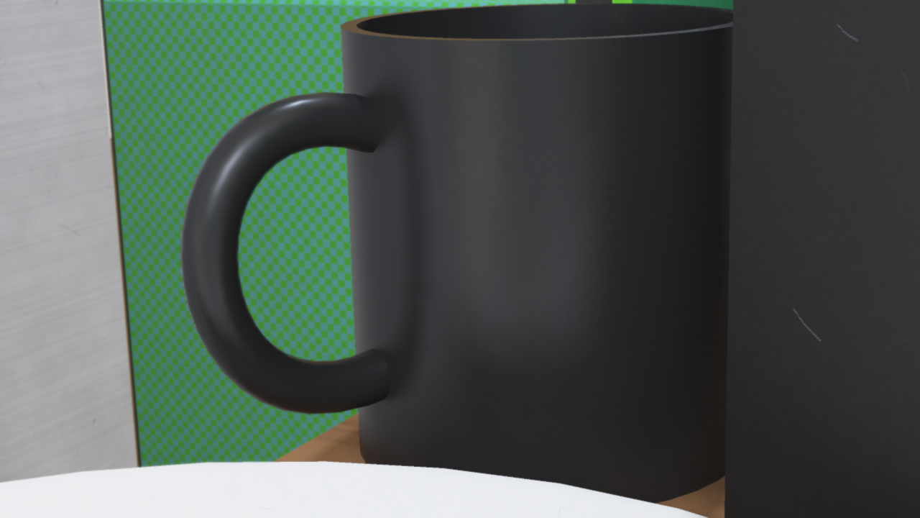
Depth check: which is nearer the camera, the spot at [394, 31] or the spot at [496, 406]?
The spot at [496, 406]

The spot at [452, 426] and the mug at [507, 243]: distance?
37 mm

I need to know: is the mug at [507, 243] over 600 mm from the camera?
No

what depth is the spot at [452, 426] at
273 mm

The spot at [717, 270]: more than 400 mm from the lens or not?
No

